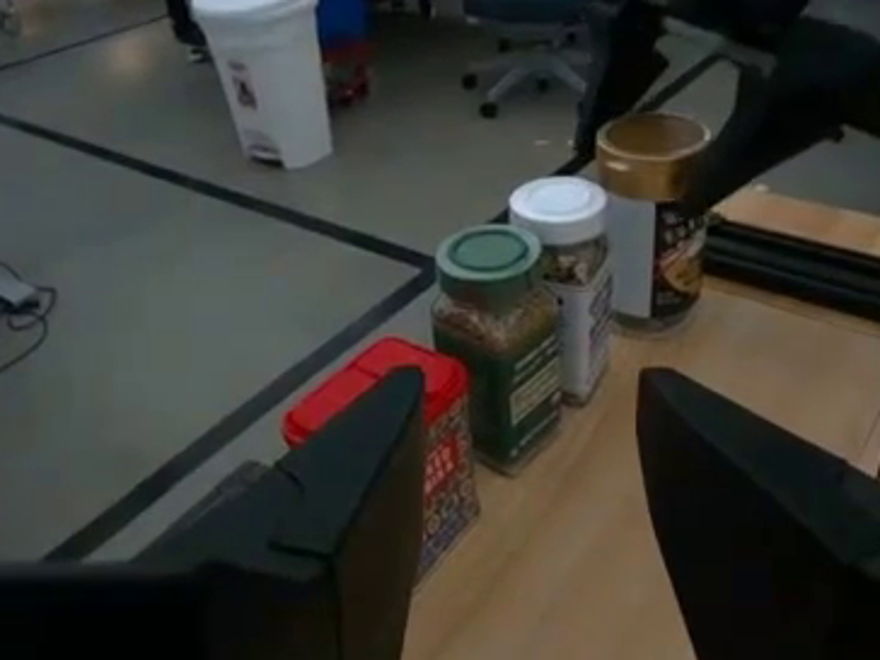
The sideways direction that takes the gripper toward the lid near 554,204 is right.
Shifting the wide tan-lidded jar near 651,143 onto where the green jar near 496,305 is means going, along the camera's axes, 8.1 cm left, 7.8 cm down and 8.2 cm back.
In this shot, the vertical image direction of the green jar near 496,305 with respect to the lid is down.
